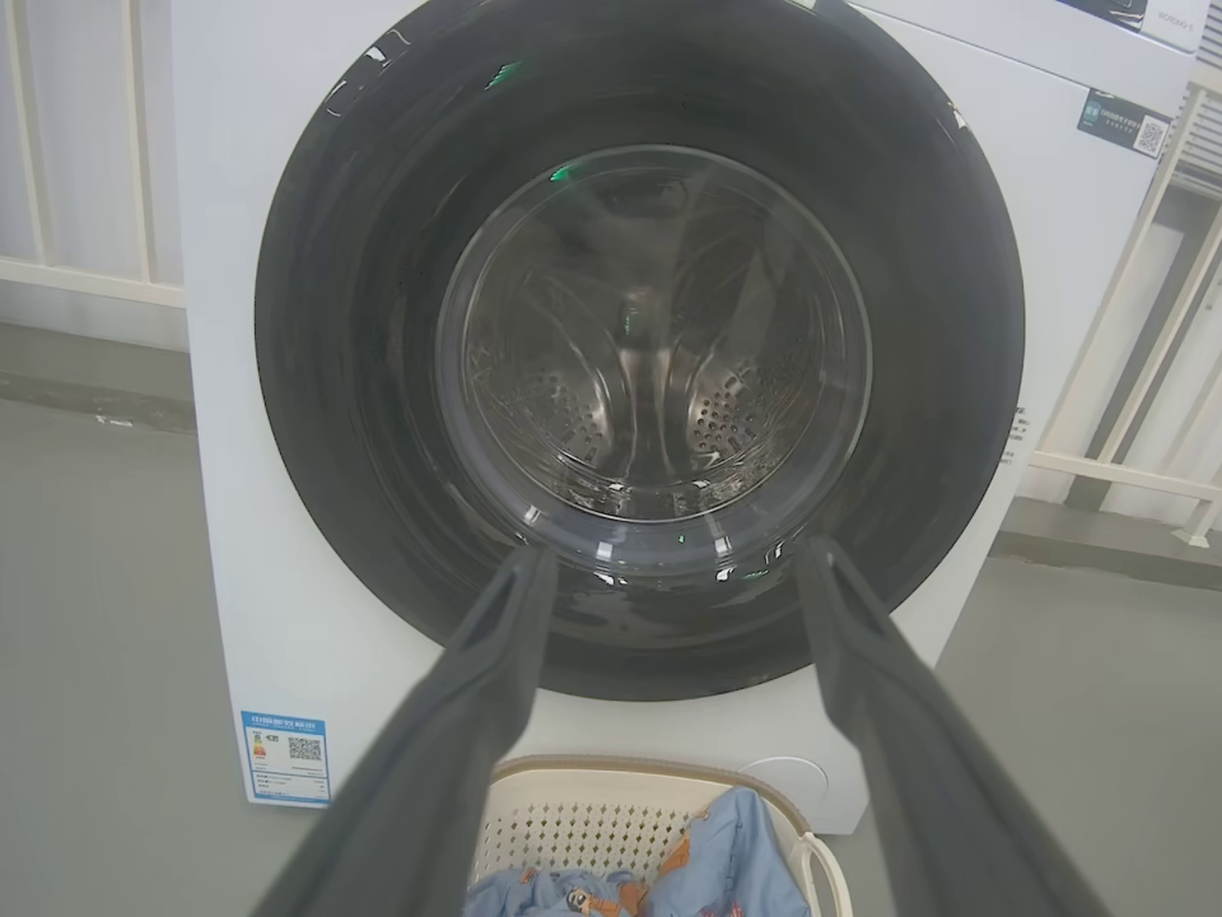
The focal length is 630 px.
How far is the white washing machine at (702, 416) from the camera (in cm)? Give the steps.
Actual size ~ 59.7 cm
Endpoints: (199, 416), (1046, 416)
Size in pixels = 1046 - 199 = 847 px
Depth = focal length * actual size / size in pixels = 630 * 59.7 / 847 = 44.4 cm
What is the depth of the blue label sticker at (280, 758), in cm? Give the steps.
Actual size ~ 7.0 cm
Endpoints: (247, 758), (327, 758)
Size in pixels = 327 - 247 = 80 px
Depth = focal length * actual size / size in pixels = 630 * 7.0 / 80 = 55.1 cm
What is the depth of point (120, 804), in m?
0.547
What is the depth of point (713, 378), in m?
0.473
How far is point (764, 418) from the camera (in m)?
0.484
